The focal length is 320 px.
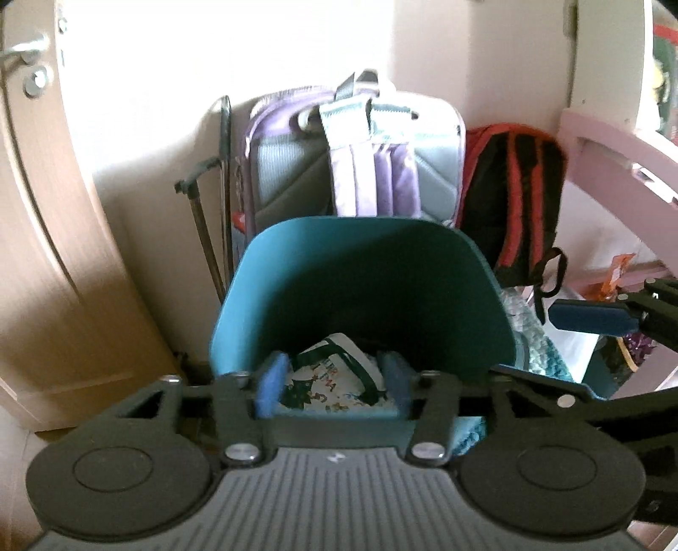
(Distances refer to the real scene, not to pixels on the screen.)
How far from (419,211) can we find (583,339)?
655 mm

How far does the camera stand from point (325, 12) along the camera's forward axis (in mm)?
365

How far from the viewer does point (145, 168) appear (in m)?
0.491

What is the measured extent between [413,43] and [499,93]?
0.195 metres

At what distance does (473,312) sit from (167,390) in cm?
26.3

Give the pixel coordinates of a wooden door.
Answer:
[46,212]

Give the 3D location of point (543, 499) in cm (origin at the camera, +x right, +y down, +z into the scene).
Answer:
(3.9, 4.0, 3.8)

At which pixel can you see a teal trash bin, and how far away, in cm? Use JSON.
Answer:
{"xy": [365, 288], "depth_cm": 38.8}

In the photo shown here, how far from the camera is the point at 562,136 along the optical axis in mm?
481

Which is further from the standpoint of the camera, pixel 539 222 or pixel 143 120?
pixel 539 222

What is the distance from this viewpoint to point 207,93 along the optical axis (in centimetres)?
43.1

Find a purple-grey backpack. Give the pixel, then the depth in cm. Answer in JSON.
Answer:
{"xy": [355, 157], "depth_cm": 33.1}

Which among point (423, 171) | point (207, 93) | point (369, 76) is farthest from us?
point (207, 93)

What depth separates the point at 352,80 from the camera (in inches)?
11.48

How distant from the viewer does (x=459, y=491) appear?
47mm

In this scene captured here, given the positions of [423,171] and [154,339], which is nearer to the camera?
[423,171]

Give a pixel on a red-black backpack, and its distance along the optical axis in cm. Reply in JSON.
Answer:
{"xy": [512, 199], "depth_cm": 51.0}

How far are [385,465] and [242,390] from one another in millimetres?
49

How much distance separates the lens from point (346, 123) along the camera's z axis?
1.026ft

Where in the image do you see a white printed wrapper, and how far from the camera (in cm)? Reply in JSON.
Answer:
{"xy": [334, 381], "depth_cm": 38.6}

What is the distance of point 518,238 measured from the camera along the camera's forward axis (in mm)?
537

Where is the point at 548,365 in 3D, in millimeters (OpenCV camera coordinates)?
(405, 158, 485)
